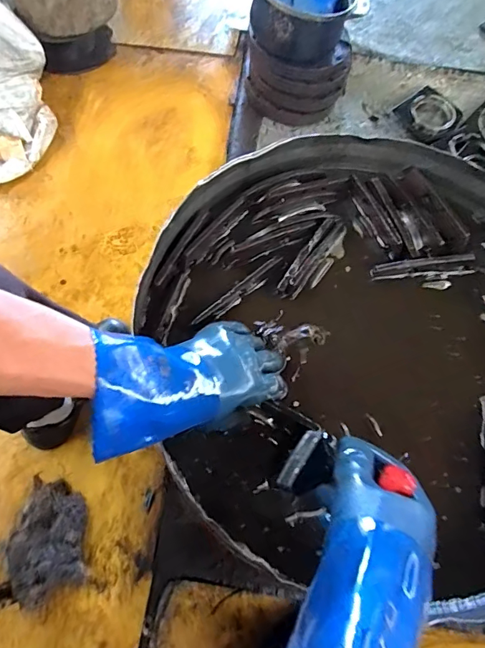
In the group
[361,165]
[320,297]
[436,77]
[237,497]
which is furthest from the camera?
[436,77]

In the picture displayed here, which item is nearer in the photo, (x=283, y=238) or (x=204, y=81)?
(x=283, y=238)

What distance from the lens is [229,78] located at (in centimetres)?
126.1

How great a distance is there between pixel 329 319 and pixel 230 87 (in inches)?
37.64

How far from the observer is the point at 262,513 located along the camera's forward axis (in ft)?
1.616

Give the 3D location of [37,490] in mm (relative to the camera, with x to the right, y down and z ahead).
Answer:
(-364, 294, 793)

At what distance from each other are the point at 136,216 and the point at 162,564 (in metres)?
0.749

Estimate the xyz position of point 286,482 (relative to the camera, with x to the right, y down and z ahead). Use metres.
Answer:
(0.045, 0.162, 0.465)

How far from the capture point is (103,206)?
3.557 feet

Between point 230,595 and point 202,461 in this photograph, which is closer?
point 202,461

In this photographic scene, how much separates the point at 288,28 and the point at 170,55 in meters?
0.497

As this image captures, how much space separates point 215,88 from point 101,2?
357mm

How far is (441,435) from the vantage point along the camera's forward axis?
529mm

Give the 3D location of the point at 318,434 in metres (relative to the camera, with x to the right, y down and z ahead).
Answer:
(0.082, 0.119, 0.489)

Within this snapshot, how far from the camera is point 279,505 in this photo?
0.492 m

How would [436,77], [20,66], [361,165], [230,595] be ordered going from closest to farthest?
[361,165], [230,595], [20,66], [436,77]

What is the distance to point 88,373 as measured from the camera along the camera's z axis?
0.382 metres

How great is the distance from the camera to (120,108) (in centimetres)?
121.6

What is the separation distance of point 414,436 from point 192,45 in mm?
1308

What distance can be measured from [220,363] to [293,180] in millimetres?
335

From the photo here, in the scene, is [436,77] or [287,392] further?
[436,77]

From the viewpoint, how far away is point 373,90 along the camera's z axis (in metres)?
1.241

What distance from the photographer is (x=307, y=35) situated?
0.972m
